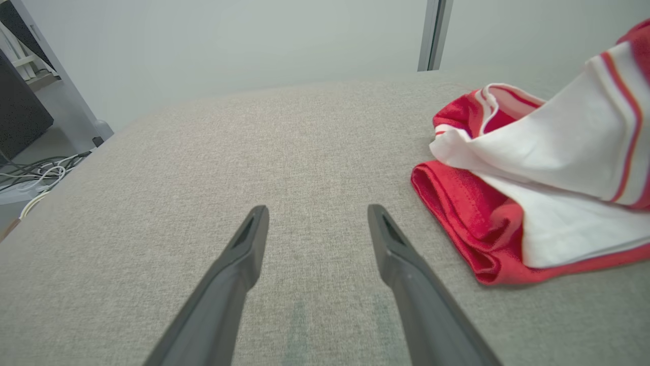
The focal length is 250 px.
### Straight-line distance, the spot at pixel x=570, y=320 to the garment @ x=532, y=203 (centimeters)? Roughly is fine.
7 cm.

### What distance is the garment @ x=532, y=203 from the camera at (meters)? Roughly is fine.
0.14 m.

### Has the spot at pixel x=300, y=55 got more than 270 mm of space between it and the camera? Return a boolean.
True

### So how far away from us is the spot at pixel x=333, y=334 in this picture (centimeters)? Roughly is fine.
14 cm.

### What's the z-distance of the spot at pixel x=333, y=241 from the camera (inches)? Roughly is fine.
7 in.

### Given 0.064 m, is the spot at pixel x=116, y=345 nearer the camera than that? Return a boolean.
False

